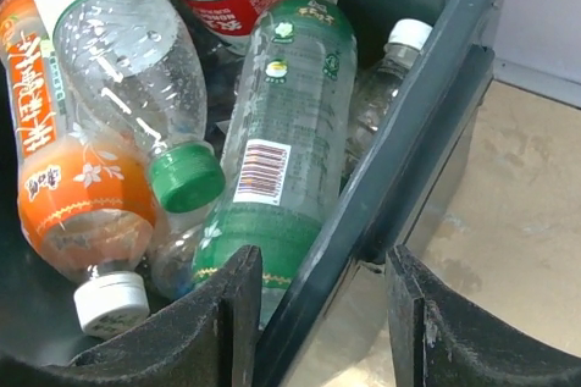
Q1. On the horizontal interval spanning the centers of the green bottle cap located at (184, 173) and the orange bottle located at (92, 215), which end, left or right, is the green bottle cap located at (184, 173) at?
A1. right

Q2. An arm moving in from the image's left side grabs the first object it reaches horizontally. Which is it, the green bottle cap located at (184, 173) or the orange bottle located at (92, 215)?
A2. the orange bottle

